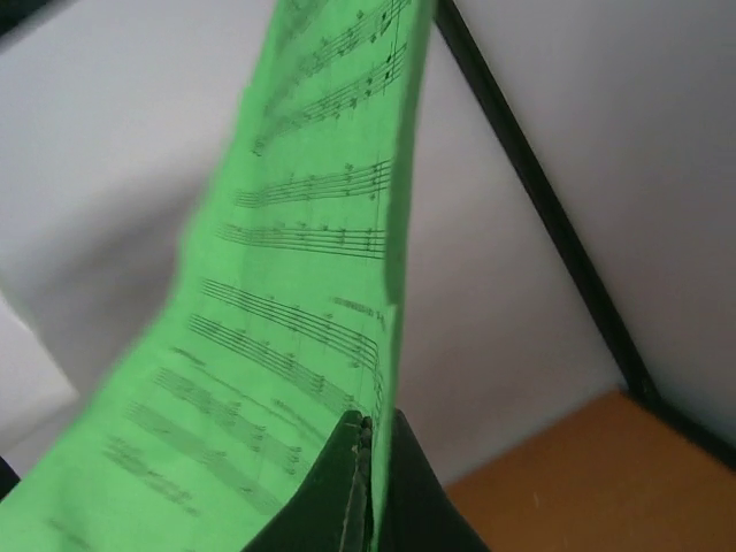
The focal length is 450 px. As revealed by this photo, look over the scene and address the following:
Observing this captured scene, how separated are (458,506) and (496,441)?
13.3cm

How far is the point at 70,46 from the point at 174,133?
0.587 ft

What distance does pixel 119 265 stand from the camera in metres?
0.69

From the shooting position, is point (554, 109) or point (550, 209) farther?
point (550, 209)

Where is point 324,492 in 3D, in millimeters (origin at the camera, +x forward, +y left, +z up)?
(60, 6, -29)

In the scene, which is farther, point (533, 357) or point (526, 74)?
point (533, 357)

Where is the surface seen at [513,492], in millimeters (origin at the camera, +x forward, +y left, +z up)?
(649, -212, -318)

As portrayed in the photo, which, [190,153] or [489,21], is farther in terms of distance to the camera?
[190,153]

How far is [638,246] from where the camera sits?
0.55m

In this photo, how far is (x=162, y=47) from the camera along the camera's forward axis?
62.9 centimetres

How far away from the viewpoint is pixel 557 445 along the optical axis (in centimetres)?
68.1

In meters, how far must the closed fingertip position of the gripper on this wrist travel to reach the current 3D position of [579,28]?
0.46

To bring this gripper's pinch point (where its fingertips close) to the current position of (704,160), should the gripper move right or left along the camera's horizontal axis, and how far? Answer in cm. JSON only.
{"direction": "right", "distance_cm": 27.6}

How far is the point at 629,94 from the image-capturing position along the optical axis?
40.5 cm

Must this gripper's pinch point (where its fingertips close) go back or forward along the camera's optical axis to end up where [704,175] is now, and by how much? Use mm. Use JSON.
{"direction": "forward", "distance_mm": 281}

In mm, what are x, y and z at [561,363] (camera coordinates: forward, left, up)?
(746, -324, -150)

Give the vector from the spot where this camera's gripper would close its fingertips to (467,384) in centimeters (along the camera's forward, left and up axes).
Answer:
(64.9, -16.4, -15.1)

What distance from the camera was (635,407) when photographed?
25.95 inches

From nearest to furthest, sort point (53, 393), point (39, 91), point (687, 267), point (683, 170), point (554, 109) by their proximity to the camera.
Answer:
1. point (683, 170)
2. point (687, 267)
3. point (554, 109)
4. point (39, 91)
5. point (53, 393)

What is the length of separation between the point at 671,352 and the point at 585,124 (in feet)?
1.15

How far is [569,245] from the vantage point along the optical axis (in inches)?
27.43

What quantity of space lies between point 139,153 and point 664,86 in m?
0.65

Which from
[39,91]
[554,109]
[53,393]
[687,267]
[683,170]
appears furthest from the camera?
[53,393]

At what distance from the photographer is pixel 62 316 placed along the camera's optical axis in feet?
2.29

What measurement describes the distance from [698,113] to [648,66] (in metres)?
0.06

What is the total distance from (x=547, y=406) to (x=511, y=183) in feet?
1.24

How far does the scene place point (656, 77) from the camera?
1.194 feet
